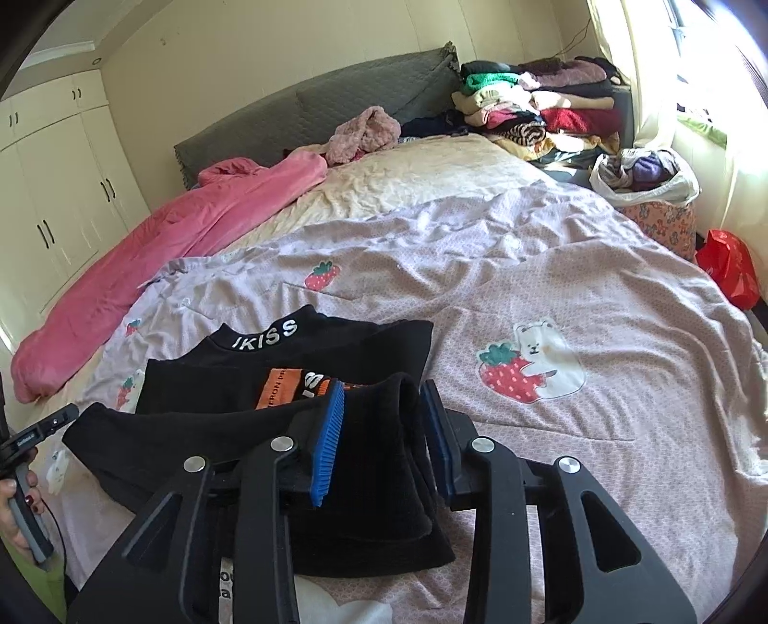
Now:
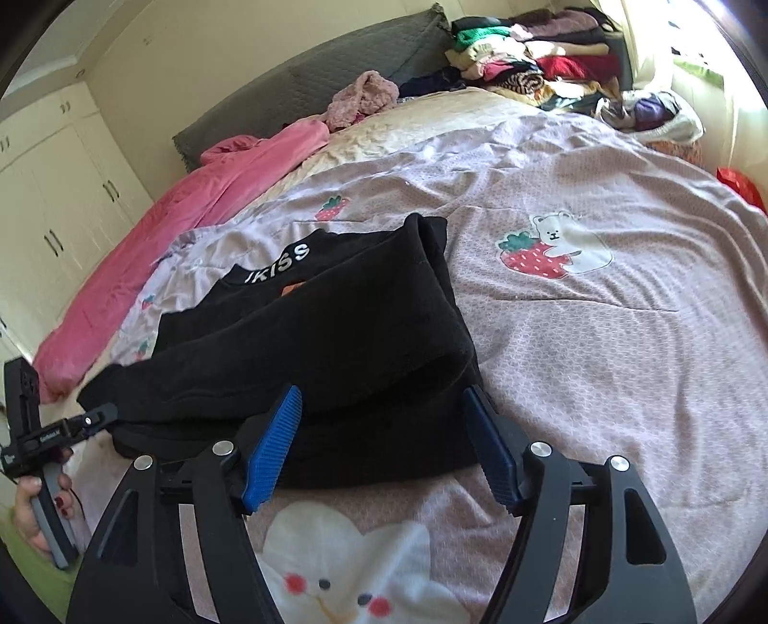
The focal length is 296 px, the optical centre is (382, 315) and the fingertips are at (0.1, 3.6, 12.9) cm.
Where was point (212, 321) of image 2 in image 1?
[199, 386]
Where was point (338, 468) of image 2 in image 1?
[321, 558]
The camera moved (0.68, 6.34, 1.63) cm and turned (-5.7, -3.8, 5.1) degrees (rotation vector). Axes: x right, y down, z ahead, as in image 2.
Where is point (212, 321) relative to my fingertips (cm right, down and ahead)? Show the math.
In image 1: (199, 386)
Lens distortion: too large to triangulate
Estimated depth ≈ 29.4 cm
Right of the camera ≈ -19.1 cm
Down from the camera ≈ 0.7 cm
From the fingertips = (right, down, depth) − fingertips = (-19.1, 0.7, 29.4) − (0.1, 3.6, 12.9) = (-19.2, -2.9, 16.5) cm
Is that point where the fingertips would close? no
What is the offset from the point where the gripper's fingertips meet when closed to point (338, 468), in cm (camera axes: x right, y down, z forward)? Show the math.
In image 1: (321, 558)
Lens distortion: too large to triangulate
Estimated depth ≈ 13.7 cm
Right of the camera ≈ -2.3 cm
Down from the camera ≈ 7.9 cm
From the fingertips = (right, down, depth) − fingertips = (-2.3, 7.9, 13.7) − (0.1, 3.6, 12.9) = (-2.4, 4.3, 0.8) cm
Is that point where the fingertips would close? no
